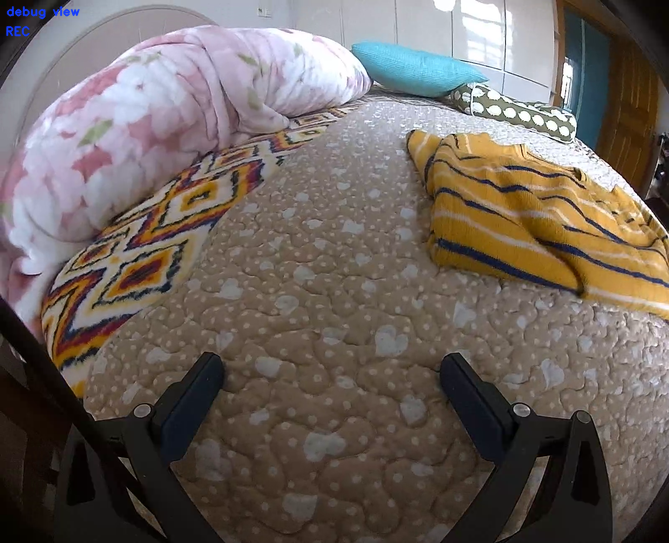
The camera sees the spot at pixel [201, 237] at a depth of 0.20 m.
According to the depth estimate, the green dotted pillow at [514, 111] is 0.47 m from the camera.
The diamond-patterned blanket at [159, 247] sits 0.20 m from the camera.
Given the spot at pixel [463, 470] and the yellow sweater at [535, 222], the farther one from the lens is the yellow sweater at [535, 222].
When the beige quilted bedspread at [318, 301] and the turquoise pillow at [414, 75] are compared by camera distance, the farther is the turquoise pillow.
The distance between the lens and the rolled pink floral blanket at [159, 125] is 0.24 m.
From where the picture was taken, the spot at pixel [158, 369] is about 0.10 m away.
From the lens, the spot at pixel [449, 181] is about 0.17 m away.
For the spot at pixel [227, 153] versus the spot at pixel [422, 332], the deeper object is the spot at pixel [227, 153].
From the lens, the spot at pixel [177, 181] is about 0.31 m away.
